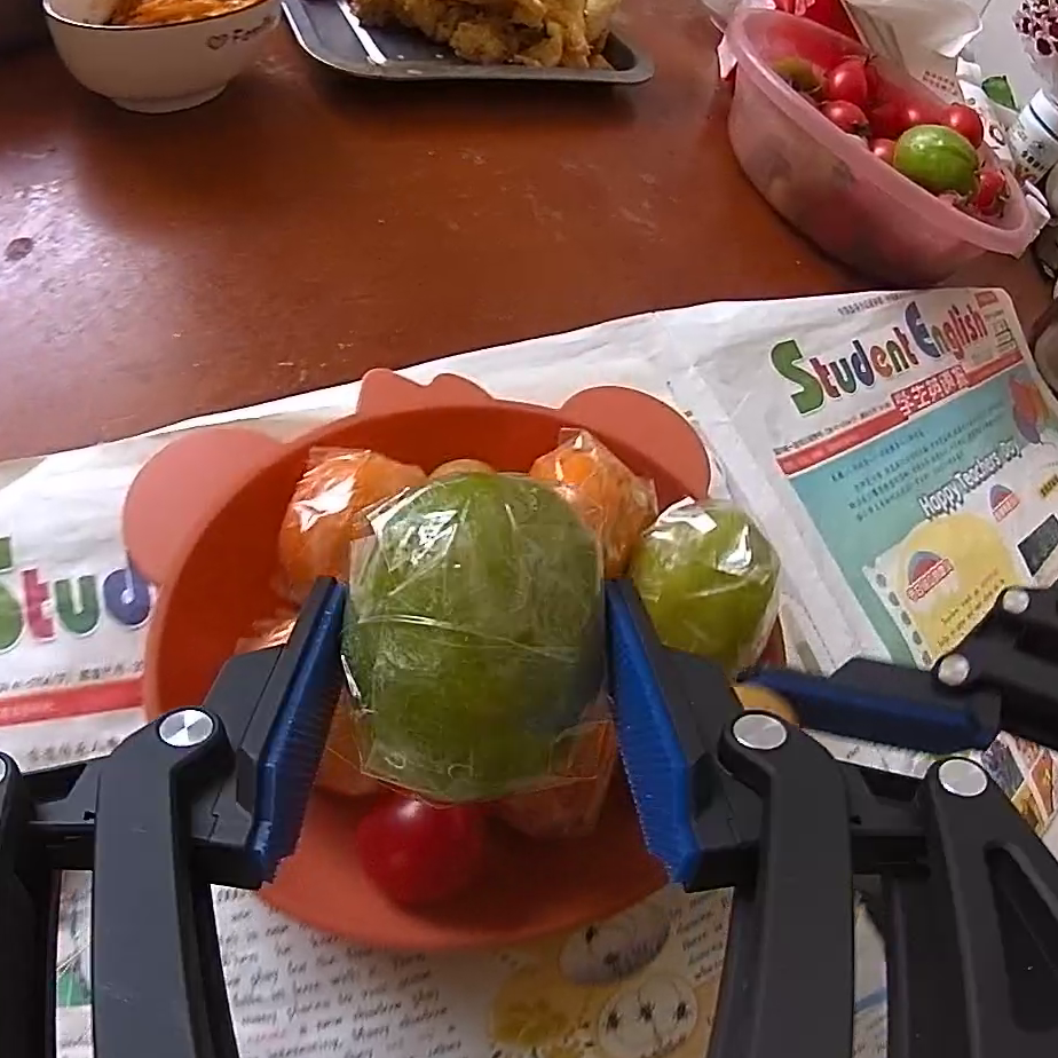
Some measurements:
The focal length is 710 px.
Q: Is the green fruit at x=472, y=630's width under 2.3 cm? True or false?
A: False.
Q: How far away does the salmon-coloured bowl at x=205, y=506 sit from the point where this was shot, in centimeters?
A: I'd estimate 15.8 cm.
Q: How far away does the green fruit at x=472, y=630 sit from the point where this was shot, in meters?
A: The depth is 0.097 m.
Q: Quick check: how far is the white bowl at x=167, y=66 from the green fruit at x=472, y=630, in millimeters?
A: I get 264 mm.
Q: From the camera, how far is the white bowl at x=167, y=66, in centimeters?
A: Roughly 24.6 cm from the viewpoint.
